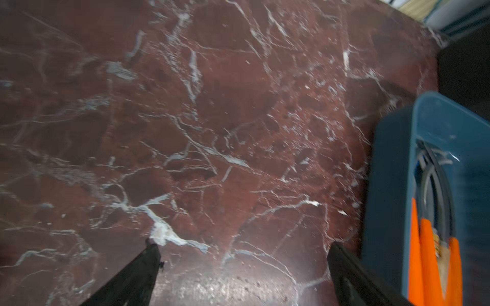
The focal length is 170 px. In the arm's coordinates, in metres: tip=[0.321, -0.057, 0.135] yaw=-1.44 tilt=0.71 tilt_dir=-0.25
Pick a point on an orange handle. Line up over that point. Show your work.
Orange handle: pixel (432, 290)
Spot straight below the gripper: (213, 215)
Error right in the picture: about 0.281 m
Error up in the picture: about -0.093 m
Picture right, in the arm's axes = (cos(yaw), sin(yaw)) = (cos(-1.44), sin(-1.44)) = (0.130, -0.991)
Picture up, in the arm's axes = (-sin(yaw), cos(yaw)) = (0.991, 0.130)
Move = error right * picture right + error up * picture up = 0.281 * (0.130, -0.991) + (-0.093) * (0.991, 0.130) = (-0.056, -0.291) m
Target = tip + move = (0.321, -0.057) + (-0.056, -0.291) = (0.265, -0.348) m
Distance to move = sqrt((-0.056)^2 + (-0.291)^2) = 0.296 m
Lined up before the move (within 0.02 m)? 0.296 >= 0.02, so no
